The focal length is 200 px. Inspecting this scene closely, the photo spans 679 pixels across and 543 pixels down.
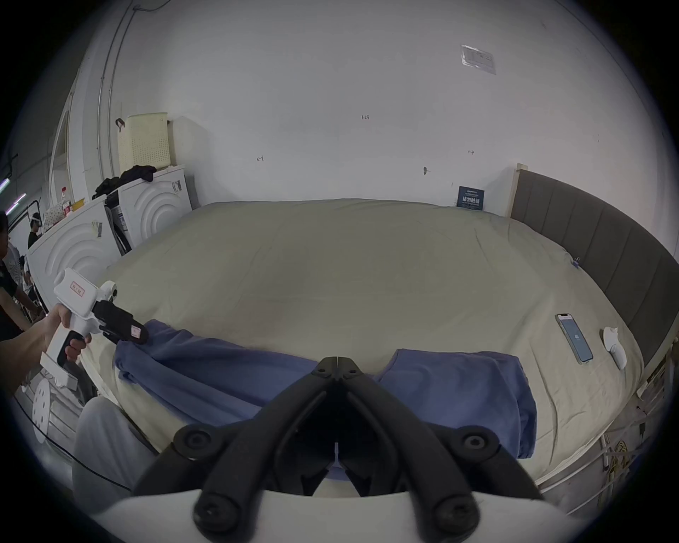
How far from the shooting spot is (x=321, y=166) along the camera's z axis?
104.3cm

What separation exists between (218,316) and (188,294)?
0.450 feet

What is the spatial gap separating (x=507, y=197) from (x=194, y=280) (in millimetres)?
1585

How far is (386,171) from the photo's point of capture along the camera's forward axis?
1005 mm

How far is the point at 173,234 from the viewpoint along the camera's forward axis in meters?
0.728

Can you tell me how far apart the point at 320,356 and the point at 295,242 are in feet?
1.239

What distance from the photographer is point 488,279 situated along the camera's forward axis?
1.321 feet

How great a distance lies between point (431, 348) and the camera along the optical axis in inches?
10.79

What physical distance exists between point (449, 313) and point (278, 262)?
0.397 meters

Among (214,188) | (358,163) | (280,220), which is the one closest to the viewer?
(280,220)

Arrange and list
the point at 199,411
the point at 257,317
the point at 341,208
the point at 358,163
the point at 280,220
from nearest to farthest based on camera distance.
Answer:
1. the point at 199,411
2. the point at 257,317
3. the point at 280,220
4. the point at 341,208
5. the point at 358,163

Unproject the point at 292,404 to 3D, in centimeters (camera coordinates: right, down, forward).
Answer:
(-1.8, 5.0, 6.4)

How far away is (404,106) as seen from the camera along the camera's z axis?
78.6cm

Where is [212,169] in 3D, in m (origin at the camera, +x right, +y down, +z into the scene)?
(-0.901, -0.725, 1.118)

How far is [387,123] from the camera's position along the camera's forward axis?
86.0 cm

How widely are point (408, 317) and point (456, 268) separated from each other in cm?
22.3

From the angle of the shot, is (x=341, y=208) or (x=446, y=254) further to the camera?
(x=341, y=208)

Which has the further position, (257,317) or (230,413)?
(257,317)

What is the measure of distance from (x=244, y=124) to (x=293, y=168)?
0.452 meters

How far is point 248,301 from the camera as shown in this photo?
364mm

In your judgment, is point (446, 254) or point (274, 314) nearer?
point (274, 314)

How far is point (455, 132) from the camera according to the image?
2.640 ft

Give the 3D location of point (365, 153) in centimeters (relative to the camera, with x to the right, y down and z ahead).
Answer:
(14.1, -64.5, 97.0)
